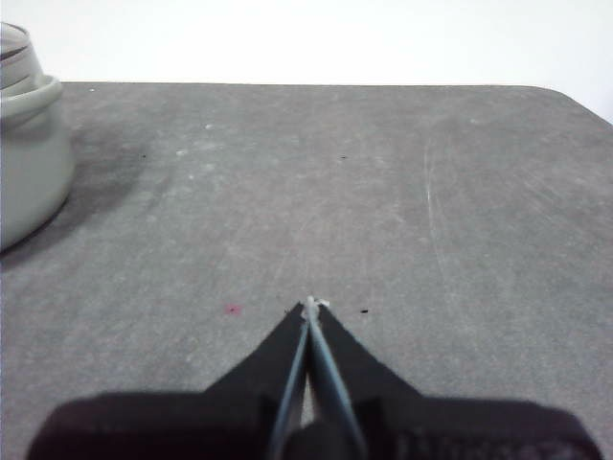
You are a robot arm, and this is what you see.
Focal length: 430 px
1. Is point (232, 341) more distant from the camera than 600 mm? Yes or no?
no
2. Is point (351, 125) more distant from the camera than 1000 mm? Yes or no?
no
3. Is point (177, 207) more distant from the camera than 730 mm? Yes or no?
no
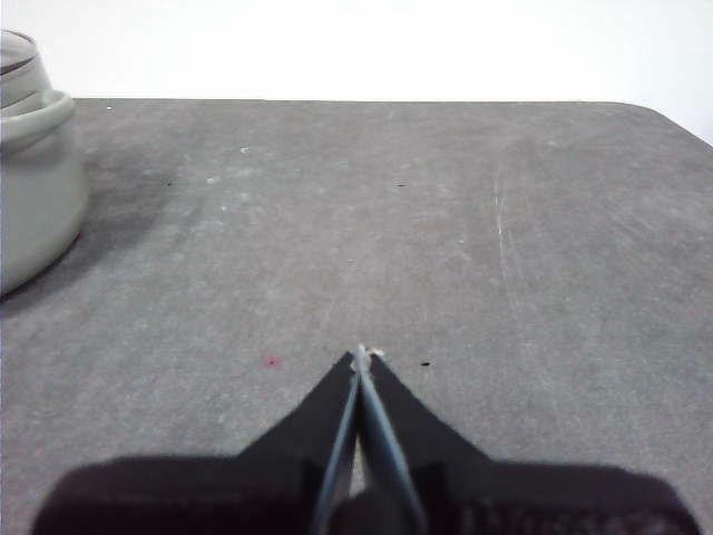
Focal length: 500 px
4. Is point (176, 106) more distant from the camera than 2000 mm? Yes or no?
no
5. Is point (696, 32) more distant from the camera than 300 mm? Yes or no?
yes
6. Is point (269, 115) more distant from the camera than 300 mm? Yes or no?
yes
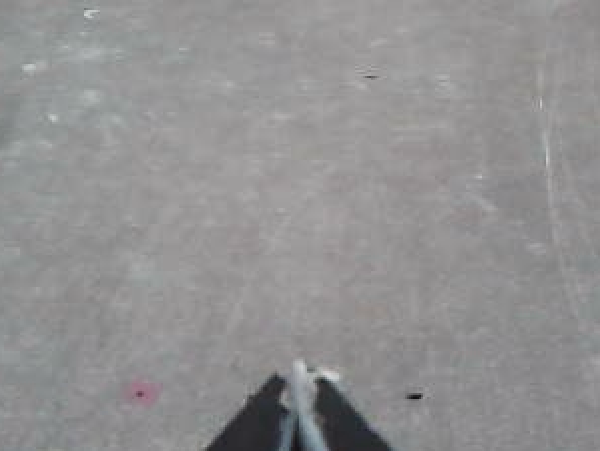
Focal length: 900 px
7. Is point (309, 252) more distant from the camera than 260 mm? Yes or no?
yes
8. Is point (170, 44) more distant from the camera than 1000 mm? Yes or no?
no
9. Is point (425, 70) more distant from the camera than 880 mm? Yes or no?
no
